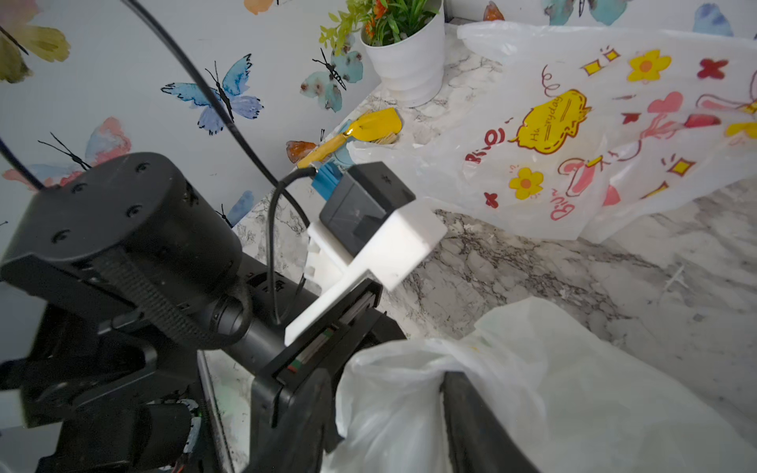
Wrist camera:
Along the approach direction, how far must the gripper still advance to reach the pot at [408, 63] in mm? Use a full sentence. Answer: Along the gripper's pointing direction, the pot at [408, 63] lies ahead of the fingertips by 390 millimeters.
Is the pot at [408, 63] found on the right side of the jaws from the camera's view? True or false? Answer: true
how far up or down should you move the gripper, in its own frame, to line up on the pot at [408, 63] in mm? Use a full sentence. Answer: The up/down move of the end effector in its own frame that lines it up with the pot at [408, 63] is 125 millimeters up.
